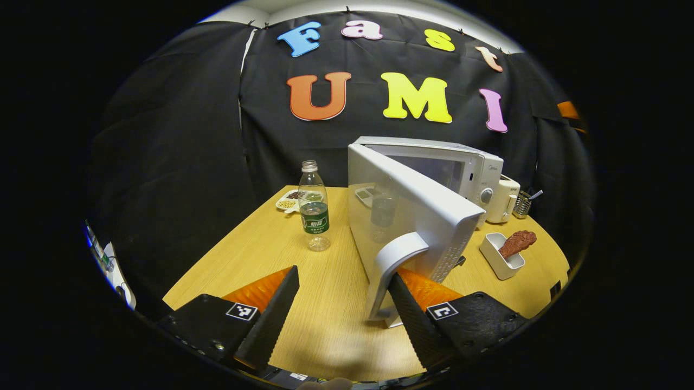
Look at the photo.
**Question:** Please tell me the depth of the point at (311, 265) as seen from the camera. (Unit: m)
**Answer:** 0.323 metres, roughly.

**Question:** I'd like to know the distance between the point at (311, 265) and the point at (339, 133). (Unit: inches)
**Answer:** It's about 24.7 inches.

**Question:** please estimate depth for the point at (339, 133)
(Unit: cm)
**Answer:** About 72.1 centimetres.

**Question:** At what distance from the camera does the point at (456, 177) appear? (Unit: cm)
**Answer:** That's 39.9 centimetres.

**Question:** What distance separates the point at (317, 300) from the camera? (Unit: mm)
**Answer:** Depth: 241 millimetres.

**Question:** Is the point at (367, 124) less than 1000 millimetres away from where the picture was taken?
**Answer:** yes

